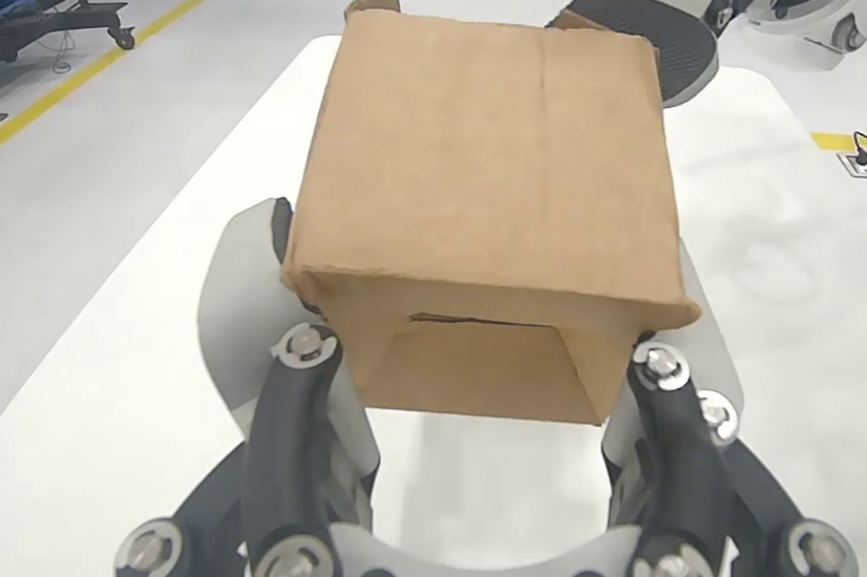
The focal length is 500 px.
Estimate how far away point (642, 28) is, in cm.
16.9
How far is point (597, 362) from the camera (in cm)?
12.2
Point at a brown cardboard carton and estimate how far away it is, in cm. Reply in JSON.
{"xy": [483, 234], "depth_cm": 9.9}
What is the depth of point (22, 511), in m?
0.234
